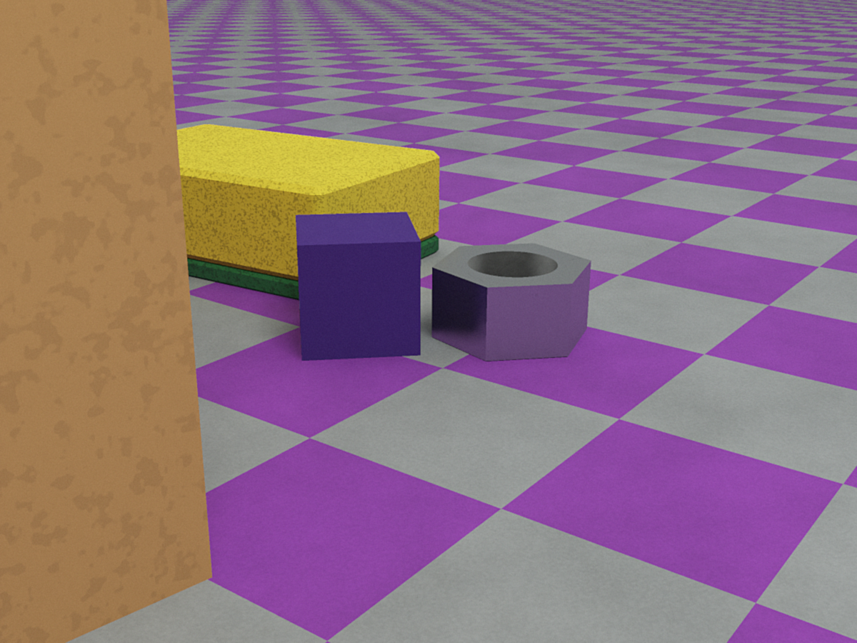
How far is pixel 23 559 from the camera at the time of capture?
14.9cm

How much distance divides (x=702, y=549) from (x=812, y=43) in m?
1.121

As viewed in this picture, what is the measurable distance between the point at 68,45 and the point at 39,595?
0.080m

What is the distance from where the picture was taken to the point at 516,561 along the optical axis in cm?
17.9

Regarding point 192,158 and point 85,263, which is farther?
point 192,158

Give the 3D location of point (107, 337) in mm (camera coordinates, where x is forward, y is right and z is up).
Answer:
(149, -47, -2)

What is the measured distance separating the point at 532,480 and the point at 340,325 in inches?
3.08

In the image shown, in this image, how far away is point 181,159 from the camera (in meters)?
0.333

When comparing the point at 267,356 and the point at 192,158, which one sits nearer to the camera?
the point at 267,356

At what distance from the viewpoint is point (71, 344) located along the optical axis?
0.478ft

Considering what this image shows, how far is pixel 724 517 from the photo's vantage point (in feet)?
0.635

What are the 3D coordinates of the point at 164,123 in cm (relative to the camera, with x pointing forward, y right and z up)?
(14.7, -3.8, 2.8)

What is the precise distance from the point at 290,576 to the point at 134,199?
70 mm

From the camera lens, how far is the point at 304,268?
0.257 m

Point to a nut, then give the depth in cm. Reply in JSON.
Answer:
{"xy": [510, 303], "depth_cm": 26.1}

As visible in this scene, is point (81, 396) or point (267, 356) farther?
point (267, 356)

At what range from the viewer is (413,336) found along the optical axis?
267 mm

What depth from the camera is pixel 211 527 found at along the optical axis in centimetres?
18.9
